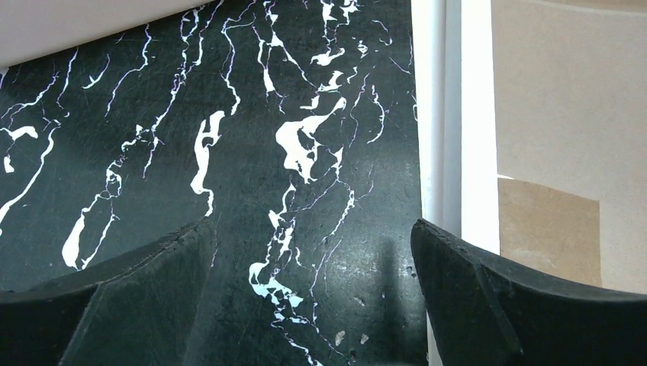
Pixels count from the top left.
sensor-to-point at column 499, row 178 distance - 7.3 inches.
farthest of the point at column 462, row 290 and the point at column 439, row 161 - The point at column 439, row 161.
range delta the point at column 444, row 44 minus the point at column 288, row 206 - 1.1 inches.
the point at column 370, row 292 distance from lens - 6.5 inches.
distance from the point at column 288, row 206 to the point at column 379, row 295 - 2.6 inches.
